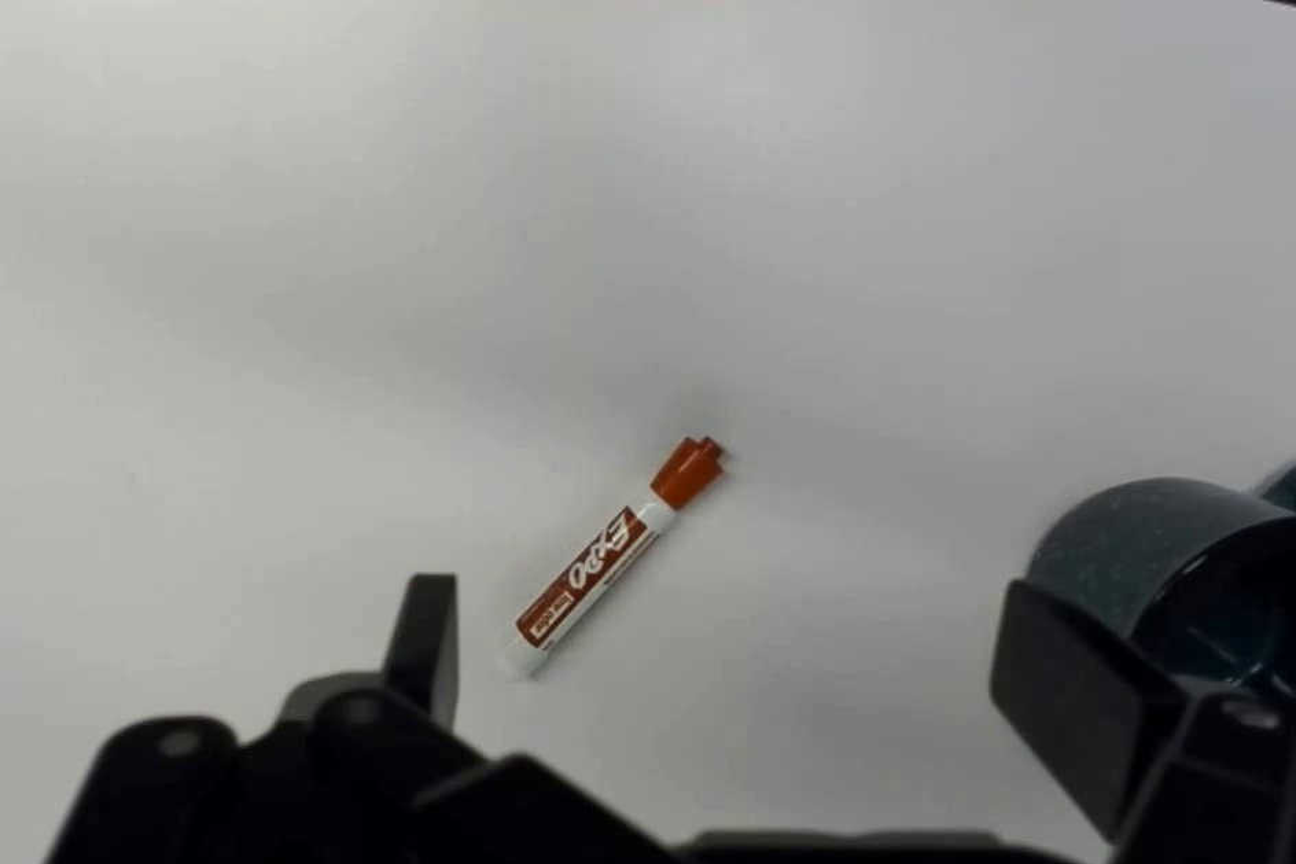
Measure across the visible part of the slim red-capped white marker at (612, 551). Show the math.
Physical size ~ 12.1 cm
Edge pixels: (503, 668), (715, 443)
Size in pixels = sqrt((715 - 503)**2 + (668 - 443)**2) = 309 px
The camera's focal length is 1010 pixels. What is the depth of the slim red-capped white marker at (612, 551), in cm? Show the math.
Depth = focal length * physical size / size in pixels = 1010 * 12.1 / 309 = 39.6 cm
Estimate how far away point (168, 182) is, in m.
0.386
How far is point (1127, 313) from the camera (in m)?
0.365
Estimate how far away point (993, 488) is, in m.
0.380
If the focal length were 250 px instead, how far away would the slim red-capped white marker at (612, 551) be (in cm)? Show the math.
Depth = focal length * physical size / size in pixels = 250 * 12.1 / 309 = 9.8 cm
